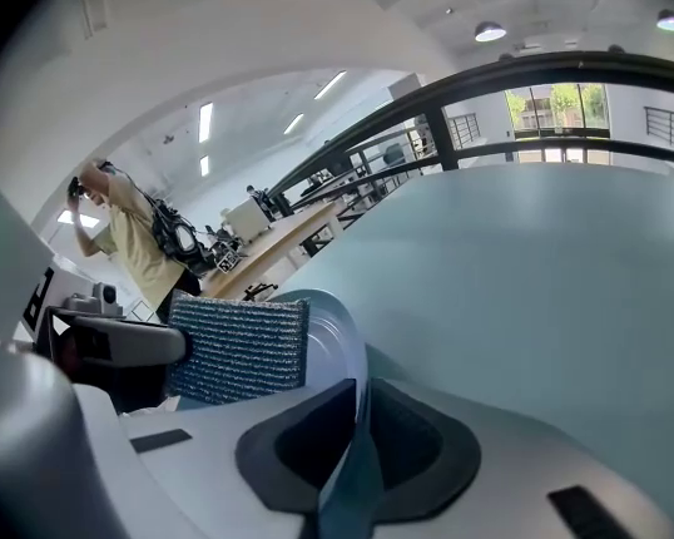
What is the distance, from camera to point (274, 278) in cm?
300.1

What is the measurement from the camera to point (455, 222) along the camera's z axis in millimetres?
242

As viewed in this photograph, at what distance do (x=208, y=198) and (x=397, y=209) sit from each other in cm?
573.1

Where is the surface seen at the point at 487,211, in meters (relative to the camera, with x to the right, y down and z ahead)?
(0.217, -0.091, 0.222)

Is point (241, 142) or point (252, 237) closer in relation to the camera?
point (252, 237)

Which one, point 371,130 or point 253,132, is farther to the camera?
point 253,132

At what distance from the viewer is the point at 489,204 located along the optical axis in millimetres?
233

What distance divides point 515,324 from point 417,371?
0.269ft

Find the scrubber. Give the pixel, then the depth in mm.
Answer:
(242, 346), 129 mm

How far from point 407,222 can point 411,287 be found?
0.17 meters

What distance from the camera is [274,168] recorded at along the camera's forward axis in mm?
5422

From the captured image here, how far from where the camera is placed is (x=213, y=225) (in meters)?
4.71

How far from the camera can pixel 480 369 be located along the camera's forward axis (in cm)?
9.1

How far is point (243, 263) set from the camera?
2.800ft

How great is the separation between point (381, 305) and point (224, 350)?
14.8 cm

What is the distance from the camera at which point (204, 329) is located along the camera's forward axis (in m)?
0.13

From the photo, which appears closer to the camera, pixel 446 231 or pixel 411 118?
pixel 446 231

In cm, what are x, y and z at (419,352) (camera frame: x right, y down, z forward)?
(6.2, 6.4, 12.7)
